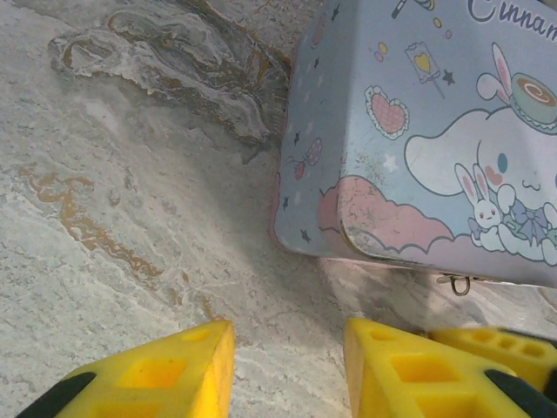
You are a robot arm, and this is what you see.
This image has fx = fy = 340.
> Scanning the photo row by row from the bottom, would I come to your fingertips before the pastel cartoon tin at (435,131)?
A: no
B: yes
B: yes
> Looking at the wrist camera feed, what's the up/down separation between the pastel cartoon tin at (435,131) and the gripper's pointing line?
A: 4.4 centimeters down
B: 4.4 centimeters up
B: 4.4 centimeters up
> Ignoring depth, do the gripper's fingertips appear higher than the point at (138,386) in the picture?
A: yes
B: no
A: yes
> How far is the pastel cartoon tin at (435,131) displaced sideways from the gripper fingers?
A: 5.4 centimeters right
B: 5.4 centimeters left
A: 5.4 centimeters right
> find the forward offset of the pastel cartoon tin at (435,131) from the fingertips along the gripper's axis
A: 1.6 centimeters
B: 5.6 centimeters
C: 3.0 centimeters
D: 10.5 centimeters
B: 5.6 centimeters
